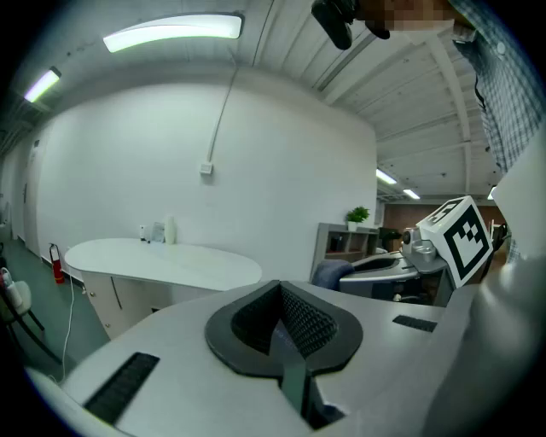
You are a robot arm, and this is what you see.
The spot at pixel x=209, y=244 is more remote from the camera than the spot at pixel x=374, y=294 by 0.809 m.
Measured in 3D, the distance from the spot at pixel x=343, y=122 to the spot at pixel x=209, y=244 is 1.925 m.
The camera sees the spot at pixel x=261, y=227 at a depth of 1.033 m.
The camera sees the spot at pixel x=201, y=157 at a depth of 0.846 m.
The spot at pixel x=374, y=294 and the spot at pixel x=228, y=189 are 0.994 m apart.
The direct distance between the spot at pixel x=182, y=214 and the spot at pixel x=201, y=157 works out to 0.456 m.
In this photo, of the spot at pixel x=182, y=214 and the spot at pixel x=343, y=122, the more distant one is the spot at pixel x=343, y=122.
